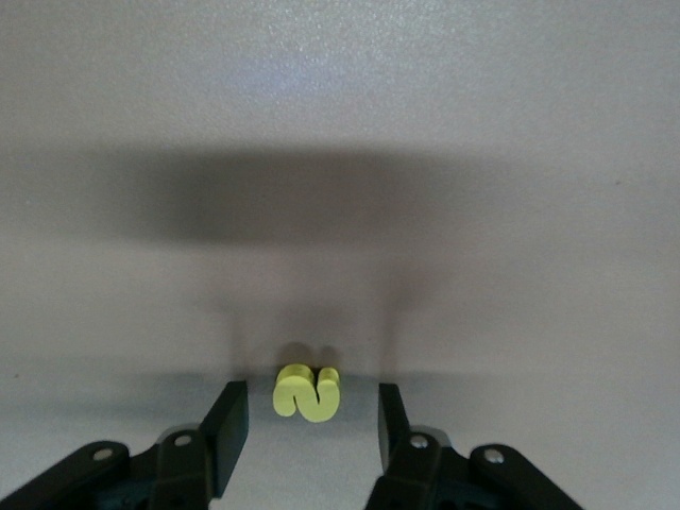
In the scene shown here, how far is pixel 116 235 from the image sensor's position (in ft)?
0.454

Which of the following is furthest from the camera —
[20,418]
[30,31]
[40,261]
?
[20,418]

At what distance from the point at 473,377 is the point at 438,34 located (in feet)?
0.394

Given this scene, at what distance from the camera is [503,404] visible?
162 millimetres

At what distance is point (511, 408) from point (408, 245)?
8.1 centimetres

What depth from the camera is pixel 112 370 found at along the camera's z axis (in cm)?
15.5

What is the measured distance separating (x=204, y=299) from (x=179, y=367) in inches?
1.22

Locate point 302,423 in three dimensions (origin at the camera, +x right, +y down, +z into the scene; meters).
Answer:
(-0.016, 0.067, 0.164)

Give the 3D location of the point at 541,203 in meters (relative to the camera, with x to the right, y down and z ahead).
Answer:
(0.066, -0.018, 0.136)

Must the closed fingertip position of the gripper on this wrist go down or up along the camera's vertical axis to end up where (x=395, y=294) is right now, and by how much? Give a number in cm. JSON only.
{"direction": "up", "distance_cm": 4.6}

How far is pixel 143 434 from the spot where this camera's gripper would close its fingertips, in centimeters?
7.1

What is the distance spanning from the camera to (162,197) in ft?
0.441

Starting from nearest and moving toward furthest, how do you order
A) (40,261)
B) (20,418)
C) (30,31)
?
1. (30,31)
2. (40,261)
3. (20,418)

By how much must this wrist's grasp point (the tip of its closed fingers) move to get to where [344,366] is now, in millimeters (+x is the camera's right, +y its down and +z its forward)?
(12, -18, -8)

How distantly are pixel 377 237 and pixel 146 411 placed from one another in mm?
115

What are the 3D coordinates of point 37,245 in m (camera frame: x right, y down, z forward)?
(-0.104, -0.004, 0.139)

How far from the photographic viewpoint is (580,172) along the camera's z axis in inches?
5.22

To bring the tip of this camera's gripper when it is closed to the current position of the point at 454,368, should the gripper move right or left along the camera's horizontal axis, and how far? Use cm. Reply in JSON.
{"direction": "right", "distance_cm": 5.3}

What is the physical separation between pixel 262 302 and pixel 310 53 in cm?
8.3

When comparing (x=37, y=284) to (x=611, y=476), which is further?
(x=611, y=476)

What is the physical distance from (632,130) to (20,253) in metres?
0.206

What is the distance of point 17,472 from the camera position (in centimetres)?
17.1

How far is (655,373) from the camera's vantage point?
0.157 meters

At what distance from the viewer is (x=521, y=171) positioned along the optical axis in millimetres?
132

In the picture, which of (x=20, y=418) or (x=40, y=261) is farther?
(x=20, y=418)

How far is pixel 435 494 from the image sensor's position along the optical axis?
3.71 inches

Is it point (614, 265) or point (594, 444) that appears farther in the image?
point (594, 444)
